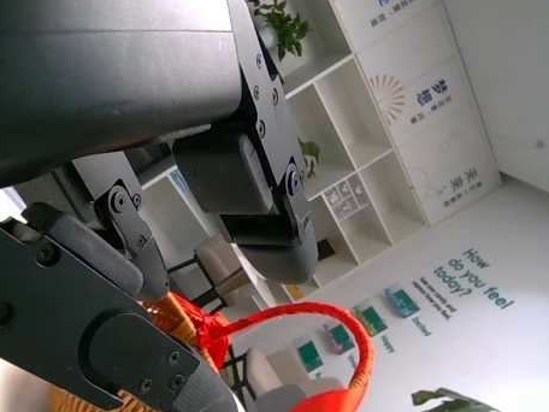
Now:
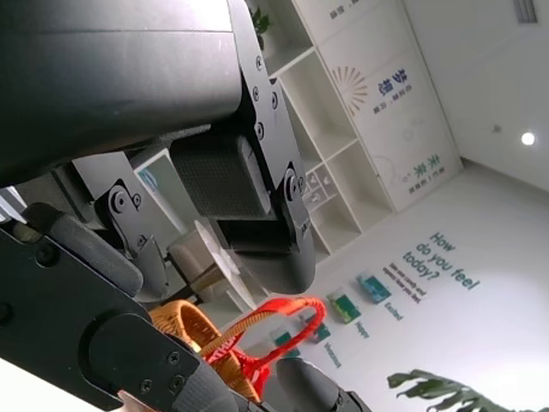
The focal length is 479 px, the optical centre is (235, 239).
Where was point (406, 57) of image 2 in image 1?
[447, 67]
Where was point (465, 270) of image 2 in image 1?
[499, 288]
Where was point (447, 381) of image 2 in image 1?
[474, 402]
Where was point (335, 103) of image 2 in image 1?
[371, 111]
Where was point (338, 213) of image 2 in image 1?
[369, 224]
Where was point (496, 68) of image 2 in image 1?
[542, 81]
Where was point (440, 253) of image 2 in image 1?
[473, 270]
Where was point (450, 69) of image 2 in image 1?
[493, 81]
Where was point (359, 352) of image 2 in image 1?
[383, 366]
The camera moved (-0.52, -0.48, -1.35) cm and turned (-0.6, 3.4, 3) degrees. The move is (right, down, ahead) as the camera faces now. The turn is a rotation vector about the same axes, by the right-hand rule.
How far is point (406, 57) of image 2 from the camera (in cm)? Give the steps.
Match in image 1: (447, 67)
Lens distortion: small
Corrected for the turn = (447, 67) rotated by (0.6, -3.4, -3) degrees = (405, 55)
Disparity in y = 55 - 57 = -2 px, too small to triangulate
Depth by eye: about 366.0 cm
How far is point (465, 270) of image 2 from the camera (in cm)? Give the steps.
Match in image 1: (499, 288)
Lens distortion: small
Corrected for the turn = (499, 288) rotated by (0.6, -3.4, -3) degrees = (465, 269)
Disparity in y = 269 - 270 = -1 px, too small to triangulate
Depth by eye: about 340.7 cm
